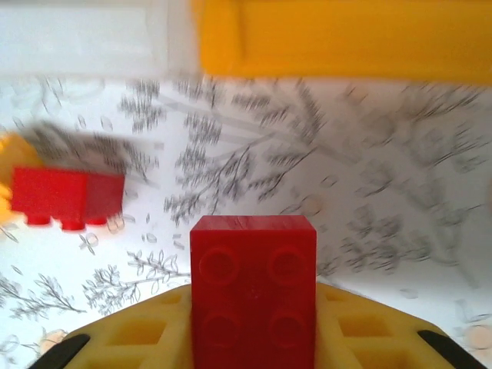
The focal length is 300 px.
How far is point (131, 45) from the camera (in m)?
0.108
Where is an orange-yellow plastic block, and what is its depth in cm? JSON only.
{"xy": [434, 40], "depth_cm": 9.7}
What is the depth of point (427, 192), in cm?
13.4
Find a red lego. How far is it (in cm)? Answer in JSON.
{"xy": [254, 263], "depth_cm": 7.4}
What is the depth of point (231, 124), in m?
0.142
